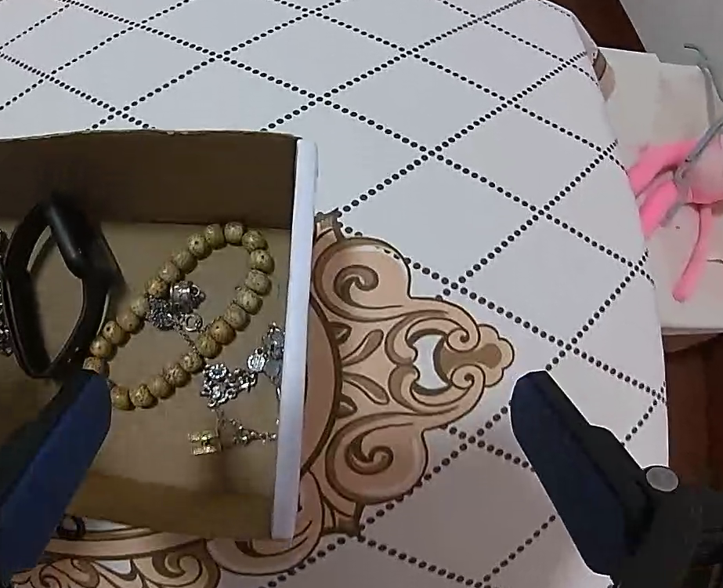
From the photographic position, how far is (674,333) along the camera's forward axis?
499 mm

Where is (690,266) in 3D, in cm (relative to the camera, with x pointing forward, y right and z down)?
(51.5, 42.3, -2.0)

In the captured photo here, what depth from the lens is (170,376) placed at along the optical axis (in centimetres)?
17.6

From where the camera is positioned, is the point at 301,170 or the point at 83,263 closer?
the point at 301,170

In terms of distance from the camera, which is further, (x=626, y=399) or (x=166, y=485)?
(x=626, y=399)

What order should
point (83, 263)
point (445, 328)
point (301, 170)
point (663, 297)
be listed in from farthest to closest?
point (663, 297) > point (445, 328) > point (83, 263) > point (301, 170)

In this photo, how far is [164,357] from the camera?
0.183 metres

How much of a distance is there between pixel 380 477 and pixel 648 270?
17.1 cm

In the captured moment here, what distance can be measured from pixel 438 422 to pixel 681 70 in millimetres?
702

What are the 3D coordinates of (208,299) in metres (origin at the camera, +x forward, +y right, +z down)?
(0.192, -0.062, 0.003)

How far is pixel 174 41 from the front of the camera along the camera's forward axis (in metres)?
0.227

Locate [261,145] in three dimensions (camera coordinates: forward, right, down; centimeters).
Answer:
(14.4, -3.1, -4.6)

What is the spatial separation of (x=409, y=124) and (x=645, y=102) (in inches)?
21.01

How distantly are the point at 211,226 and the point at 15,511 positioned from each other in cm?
14.9

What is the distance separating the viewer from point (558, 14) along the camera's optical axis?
0.271m

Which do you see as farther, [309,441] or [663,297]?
[663,297]

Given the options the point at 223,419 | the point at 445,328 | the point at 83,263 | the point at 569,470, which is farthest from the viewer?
the point at 445,328

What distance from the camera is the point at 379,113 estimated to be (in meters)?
0.228

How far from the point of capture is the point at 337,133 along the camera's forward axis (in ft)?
0.729

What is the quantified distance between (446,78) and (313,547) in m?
0.236

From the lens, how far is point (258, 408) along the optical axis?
184 millimetres

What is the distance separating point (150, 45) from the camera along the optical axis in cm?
22.5

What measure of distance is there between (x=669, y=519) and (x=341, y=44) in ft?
0.836
